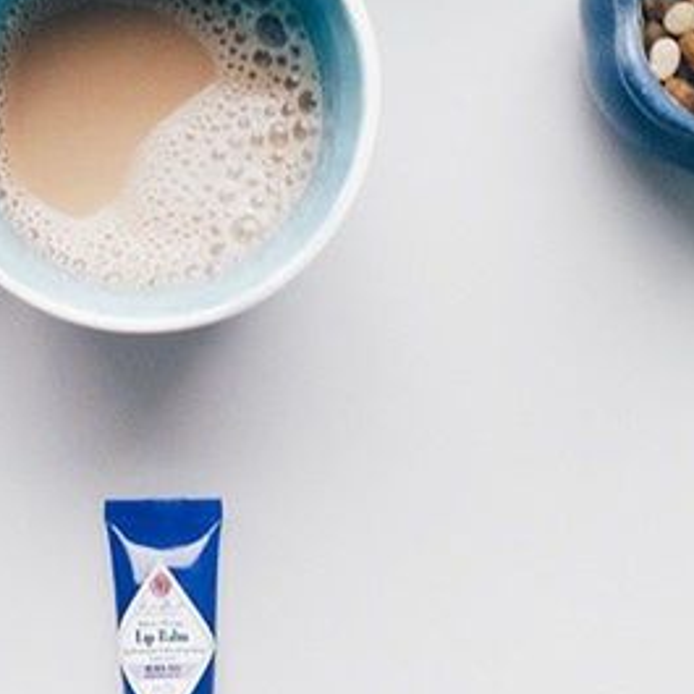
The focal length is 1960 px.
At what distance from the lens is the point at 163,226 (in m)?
0.63

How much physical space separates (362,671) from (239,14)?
9.0 inches

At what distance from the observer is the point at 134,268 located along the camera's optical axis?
63cm

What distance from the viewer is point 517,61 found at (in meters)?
0.67

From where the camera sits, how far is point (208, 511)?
2.19 feet

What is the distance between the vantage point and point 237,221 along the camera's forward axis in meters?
0.63

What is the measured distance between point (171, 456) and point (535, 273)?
0.45 feet

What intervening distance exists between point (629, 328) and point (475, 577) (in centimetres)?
10

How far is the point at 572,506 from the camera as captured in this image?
68 centimetres

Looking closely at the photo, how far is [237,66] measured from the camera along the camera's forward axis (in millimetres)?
629

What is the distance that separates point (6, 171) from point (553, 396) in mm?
201

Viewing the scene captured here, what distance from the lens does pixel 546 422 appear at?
0.68 metres

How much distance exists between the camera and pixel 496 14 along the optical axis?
663mm

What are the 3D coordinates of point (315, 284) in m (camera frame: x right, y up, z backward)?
(-0.01, 0.02, -0.67)

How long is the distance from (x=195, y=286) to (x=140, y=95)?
0.23 feet

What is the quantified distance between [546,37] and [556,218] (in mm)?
61

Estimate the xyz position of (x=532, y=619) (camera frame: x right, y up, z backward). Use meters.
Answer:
(0.06, -0.09, -0.69)

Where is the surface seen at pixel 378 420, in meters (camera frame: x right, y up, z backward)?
(0.01, -0.02, -0.68)
